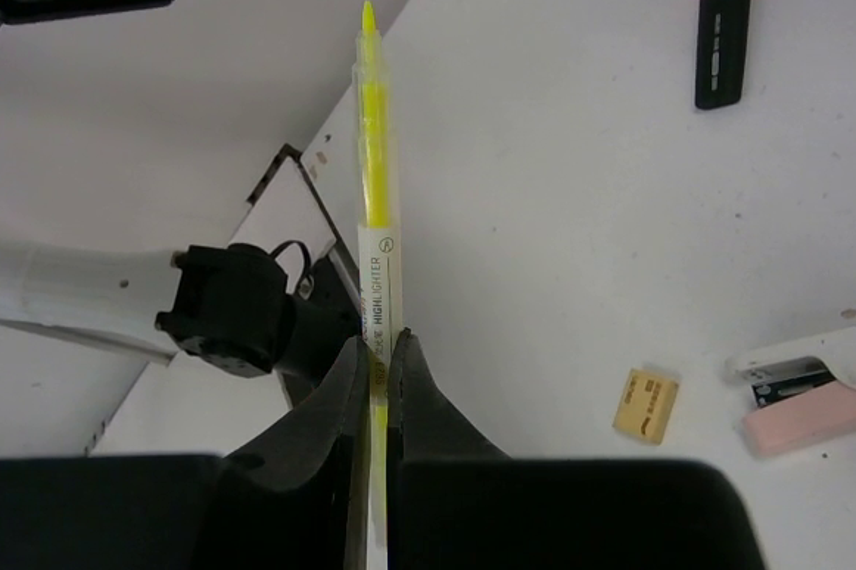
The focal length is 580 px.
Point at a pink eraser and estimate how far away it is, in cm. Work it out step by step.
Position in the image: (828, 410)
Opposite edges: (804, 393), (819, 440)
Size in pixels = √((819 - 804)² + (440 - 393)²) = 49 px
Real size ≈ 1.9 cm
Distance = focal length × real size / size in pixels = 580 × 1.9 / 49 = 22.5 cm
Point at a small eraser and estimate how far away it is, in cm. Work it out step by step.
Position in the image: (648, 395)
Opposite edges: (636, 436), (655, 374)
Size in pixels = √((655 - 636)² + (436 - 374)²) = 65 px
Real size ≈ 3.2 cm
Distance = focal length × real size / size in pixels = 580 × 3.2 / 65 = 28.6 cm
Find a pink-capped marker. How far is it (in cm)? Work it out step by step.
Position in the image: (724, 0)
Opposite edges: (698, 20), (747, 23)
Size in pixels = √((747 - 698)² + (23 - 20)²) = 49 px
Real size ≈ 2.6 cm
Distance = focal length × real size / size in pixels = 580 × 2.6 / 49 = 30.8 cm
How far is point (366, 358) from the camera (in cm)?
12.4
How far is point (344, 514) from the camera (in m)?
0.06
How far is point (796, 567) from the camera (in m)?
0.23
